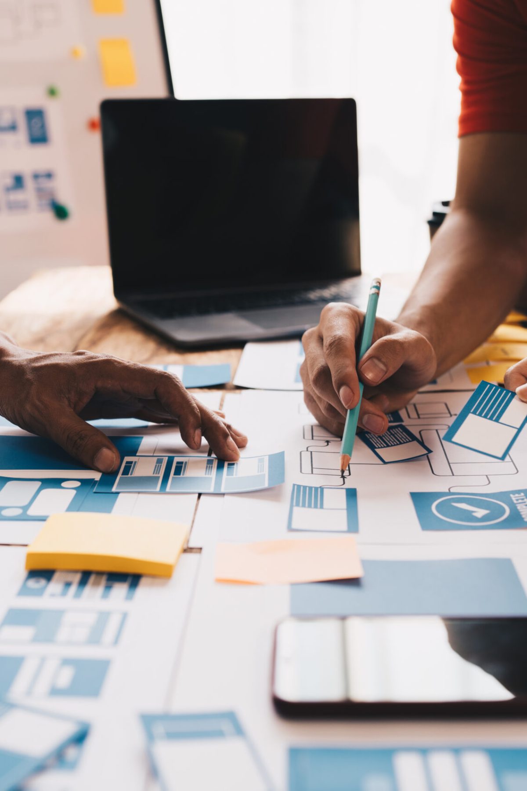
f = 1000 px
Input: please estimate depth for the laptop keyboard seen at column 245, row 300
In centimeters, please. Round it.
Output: I'd say 103 cm.
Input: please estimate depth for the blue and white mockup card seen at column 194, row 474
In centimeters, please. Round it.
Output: I'd say 69 cm.
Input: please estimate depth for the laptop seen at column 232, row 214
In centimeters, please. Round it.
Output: I'd say 105 cm.
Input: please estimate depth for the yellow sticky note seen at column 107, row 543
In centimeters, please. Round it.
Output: I'd say 60 cm.
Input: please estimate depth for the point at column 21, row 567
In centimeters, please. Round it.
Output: I'd say 60 cm.
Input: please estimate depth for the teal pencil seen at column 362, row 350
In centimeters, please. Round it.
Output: I'd say 75 cm.
